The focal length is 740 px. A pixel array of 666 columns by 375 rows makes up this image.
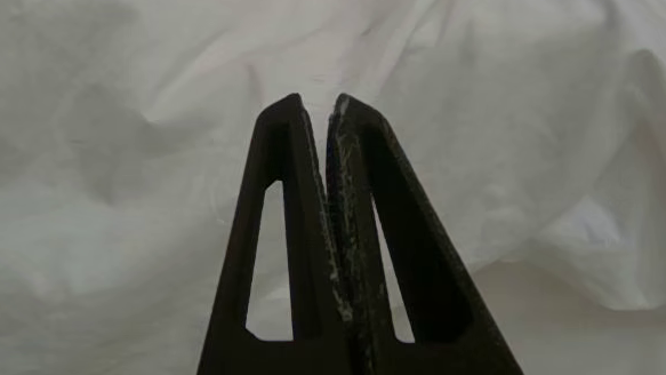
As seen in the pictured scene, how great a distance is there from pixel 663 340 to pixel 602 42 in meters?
0.17

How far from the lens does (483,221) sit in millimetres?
314

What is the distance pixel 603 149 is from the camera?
301 mm

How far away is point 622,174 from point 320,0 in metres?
0.14

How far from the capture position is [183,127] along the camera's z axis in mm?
300

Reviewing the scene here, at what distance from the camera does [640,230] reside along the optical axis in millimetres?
325

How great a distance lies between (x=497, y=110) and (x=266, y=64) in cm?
9.4

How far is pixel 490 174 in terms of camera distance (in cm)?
30.4

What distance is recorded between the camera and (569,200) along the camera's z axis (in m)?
0.31

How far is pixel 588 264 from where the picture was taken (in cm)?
33.1

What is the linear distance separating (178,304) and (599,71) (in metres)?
0.20

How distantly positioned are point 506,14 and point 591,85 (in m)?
0.04

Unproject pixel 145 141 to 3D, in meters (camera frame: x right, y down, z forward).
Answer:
(-0.079, -0.019, 0.303)

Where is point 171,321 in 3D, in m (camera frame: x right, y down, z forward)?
(-0.071, 0.059, 0.322)

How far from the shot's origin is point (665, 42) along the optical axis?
0.28 metres

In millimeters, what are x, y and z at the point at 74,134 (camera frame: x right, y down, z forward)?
(-111, -23, 306)

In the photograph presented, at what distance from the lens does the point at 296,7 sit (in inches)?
12.31

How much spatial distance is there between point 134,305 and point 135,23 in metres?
0.12
